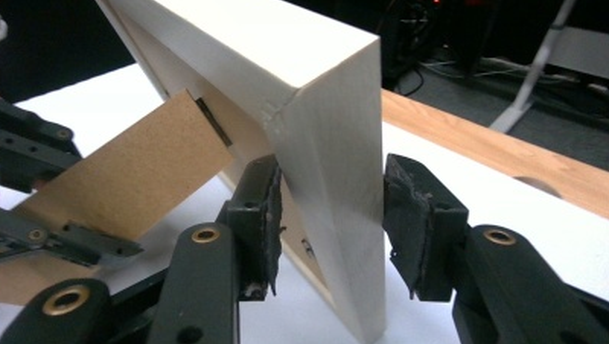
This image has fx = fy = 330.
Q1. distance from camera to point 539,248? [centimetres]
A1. 25.8 centimetres

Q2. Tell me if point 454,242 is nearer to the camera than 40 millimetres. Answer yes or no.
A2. No

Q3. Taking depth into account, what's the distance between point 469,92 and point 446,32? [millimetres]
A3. 421 millimetres

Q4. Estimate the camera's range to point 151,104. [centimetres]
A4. 42.1 centimetres

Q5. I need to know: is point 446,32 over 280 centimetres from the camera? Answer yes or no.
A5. No

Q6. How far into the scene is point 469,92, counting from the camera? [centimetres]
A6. 168.3 centimetres

